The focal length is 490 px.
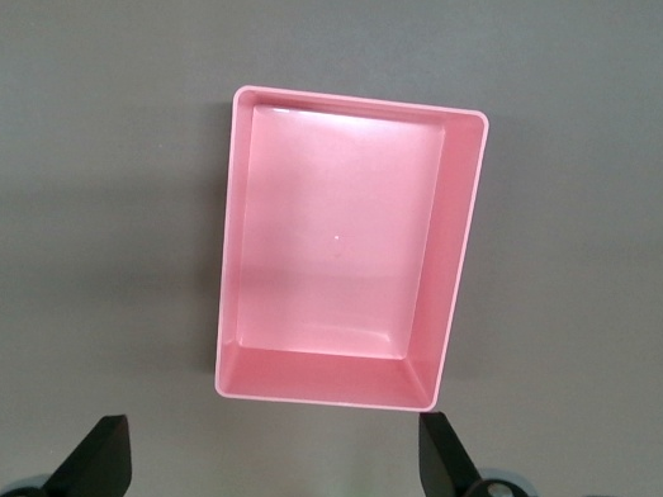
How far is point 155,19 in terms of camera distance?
50.8 centimetres

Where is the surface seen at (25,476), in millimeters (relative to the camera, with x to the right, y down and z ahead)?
(-418, 311, 648)

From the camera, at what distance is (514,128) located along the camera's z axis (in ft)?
1.860

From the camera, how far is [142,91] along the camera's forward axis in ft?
1.727

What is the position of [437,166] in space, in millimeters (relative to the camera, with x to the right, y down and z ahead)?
(123, -95, 573)

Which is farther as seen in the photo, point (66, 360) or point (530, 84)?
point (66, 360)

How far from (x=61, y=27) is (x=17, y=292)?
314mm

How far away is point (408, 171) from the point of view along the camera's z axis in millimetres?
571

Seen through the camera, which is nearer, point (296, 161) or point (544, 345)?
point (296, 161)

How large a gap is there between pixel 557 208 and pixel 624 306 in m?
0.164

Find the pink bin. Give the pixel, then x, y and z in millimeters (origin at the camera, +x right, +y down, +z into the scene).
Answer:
(336, 255), at (6, 8, 593)

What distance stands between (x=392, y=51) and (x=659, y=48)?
11.71 inches

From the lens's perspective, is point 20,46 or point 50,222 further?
point 50,222

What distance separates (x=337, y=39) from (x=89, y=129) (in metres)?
0.293

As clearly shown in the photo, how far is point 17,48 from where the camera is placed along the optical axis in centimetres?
50.5

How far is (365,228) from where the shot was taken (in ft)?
1.923

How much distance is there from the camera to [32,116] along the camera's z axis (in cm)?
52.4

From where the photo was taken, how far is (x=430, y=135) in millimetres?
562
